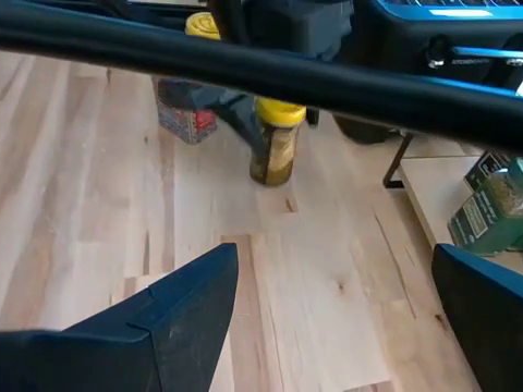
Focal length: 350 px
- Compute the lateral displacement of the yellow-lidded jar at (279, 114) from the center of the fingertips. Give it in centimeters.
- left by 3.1 cm
- In camera terms, does the TCP go up or down to point at the yellow-lidded jar at (279, 114)?
- up
- Tell me whether the jaws would still fall short of the yellow-lidded jar at (279, 114) once pushed 30 cm along their axis.
- no
